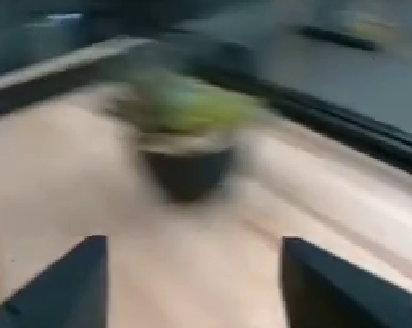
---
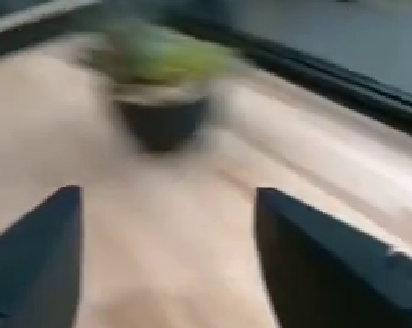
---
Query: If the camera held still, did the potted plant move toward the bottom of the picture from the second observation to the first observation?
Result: yes
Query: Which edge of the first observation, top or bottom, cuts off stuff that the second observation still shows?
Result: bottom
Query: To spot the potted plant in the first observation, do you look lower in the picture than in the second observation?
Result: yes
